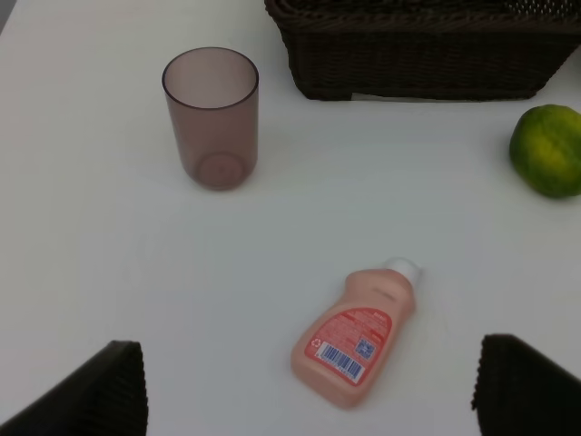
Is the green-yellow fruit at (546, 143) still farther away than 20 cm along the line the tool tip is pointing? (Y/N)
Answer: Y
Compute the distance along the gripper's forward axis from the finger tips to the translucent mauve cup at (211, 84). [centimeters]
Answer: About 34.4 cm
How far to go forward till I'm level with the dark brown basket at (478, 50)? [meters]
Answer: About 0.391 m
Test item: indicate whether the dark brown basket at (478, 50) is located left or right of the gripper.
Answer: Right
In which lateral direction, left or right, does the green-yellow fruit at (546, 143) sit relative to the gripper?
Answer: Right
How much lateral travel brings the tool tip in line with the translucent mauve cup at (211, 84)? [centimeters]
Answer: 6.8 cm left
